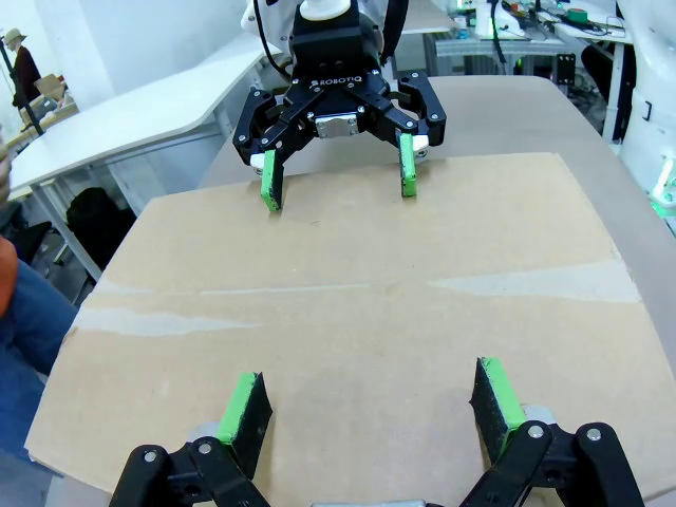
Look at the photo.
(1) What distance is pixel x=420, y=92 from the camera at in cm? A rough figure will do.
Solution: Roughly 26 cm from the viewpoint.
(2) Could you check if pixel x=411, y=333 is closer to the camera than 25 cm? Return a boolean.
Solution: True
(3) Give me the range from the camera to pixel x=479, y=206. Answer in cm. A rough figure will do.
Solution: It's 23 cm away.
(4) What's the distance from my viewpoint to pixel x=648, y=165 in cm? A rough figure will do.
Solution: 49 cm from the camera.
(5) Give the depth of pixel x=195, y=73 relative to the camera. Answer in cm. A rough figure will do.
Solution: Maybe 110 cm.
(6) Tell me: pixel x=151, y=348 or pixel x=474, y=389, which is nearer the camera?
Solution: Pixel x=474, y=389 sits closer.
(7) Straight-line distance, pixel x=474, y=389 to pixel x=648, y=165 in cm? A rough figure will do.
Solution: Straight line: 63 cm.
